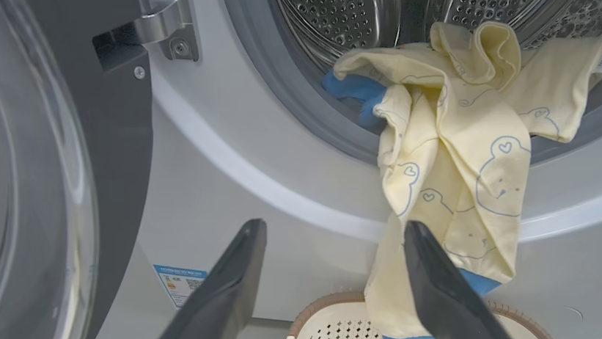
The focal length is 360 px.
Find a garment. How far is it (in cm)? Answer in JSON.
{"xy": [476, 94], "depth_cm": 32.7}
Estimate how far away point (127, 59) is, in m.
0.20
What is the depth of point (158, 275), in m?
0.42
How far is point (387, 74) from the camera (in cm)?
30.2
